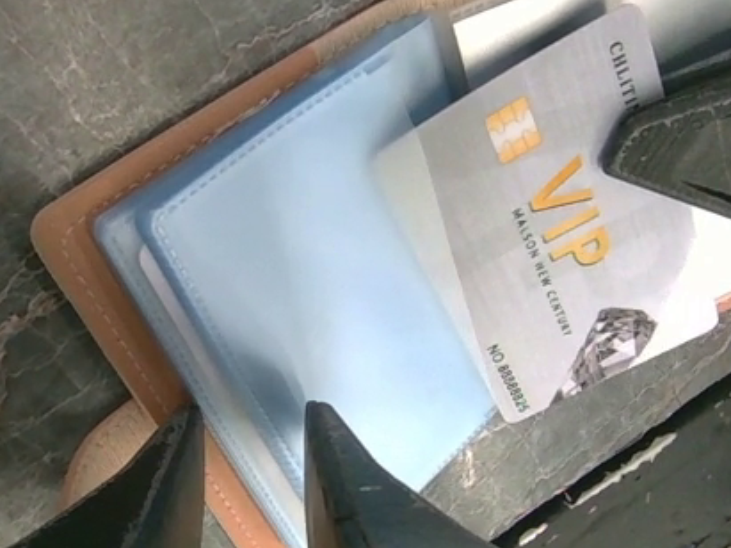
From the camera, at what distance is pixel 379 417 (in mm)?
162

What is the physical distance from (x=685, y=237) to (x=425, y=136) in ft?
0.213

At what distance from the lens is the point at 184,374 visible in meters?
0.136

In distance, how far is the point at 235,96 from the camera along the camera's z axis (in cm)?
13.3

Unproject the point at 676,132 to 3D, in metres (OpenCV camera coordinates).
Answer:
(0.055, -0.025, 0.149)

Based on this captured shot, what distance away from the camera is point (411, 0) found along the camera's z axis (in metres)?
0.145

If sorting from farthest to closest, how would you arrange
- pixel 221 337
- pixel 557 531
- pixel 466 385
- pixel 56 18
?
pixel 557 531, pixel 466 385, pixel 221 337, pixel 56 18

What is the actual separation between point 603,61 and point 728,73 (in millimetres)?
21

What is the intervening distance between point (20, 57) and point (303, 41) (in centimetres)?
4.9

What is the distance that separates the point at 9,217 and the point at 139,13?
3.8 cm

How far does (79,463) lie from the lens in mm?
140

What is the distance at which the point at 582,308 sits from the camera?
173 millimetres

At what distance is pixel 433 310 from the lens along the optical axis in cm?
16.2

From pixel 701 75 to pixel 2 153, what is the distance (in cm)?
12.3

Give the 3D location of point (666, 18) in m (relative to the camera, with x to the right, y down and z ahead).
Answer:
(0.058, -0.050, 0.162)

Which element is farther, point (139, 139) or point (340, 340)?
point (340, 340)

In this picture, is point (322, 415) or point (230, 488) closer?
point (322, 415)

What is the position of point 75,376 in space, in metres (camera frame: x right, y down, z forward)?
(-0.053, 0.019, 0.134)

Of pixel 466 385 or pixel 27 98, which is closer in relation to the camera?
pixel 27 98

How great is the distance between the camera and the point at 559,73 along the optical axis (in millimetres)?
147

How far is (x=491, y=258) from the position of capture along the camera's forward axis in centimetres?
16.2

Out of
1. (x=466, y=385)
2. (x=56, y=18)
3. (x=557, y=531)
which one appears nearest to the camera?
(x=56, y=18)
